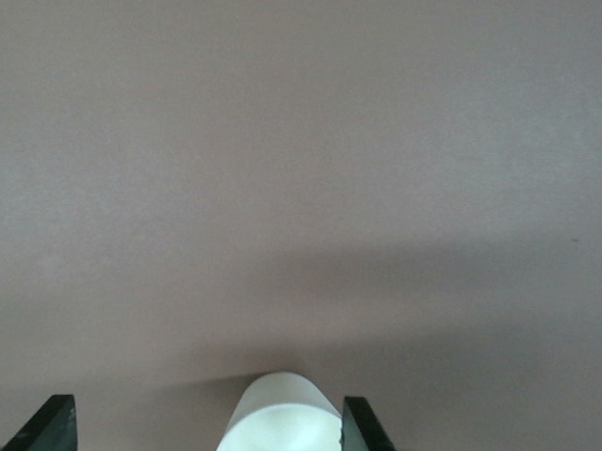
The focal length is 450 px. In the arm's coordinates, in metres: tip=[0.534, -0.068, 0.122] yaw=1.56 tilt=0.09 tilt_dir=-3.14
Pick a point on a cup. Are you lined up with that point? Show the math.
Cup: pixel (297, 421)
Going straight down, the gripper lands at: (222, 346)
Offset right in the image ~ 0.048 m
Offset up in the image ~ -0.050 m
Image right, in the arm's axes = (cos(yaw), sin(yaw)) = (cos(1.56), sin(1.56)) = (0.011, 1.000)
Image up, in the arm's axes = (-sin(yaw), cos(yaw)) = (-1.000, 0.011)
Move = offset right * image right + offset up * image up = 0.048 * (0.011, 1.000) + (-0.050) * (-1.000, 0.011) = (0.051, 0.047) m
Target = tip + move = (0.534, -0.068) + (0.051, 0.047) = (0.585, -0.021) m
Length of the move = sqrt(0.051**2 + 0.047**2) = 0.069 m
Lined up (within 0.02 m)? 0.069 >= 0.02, so no
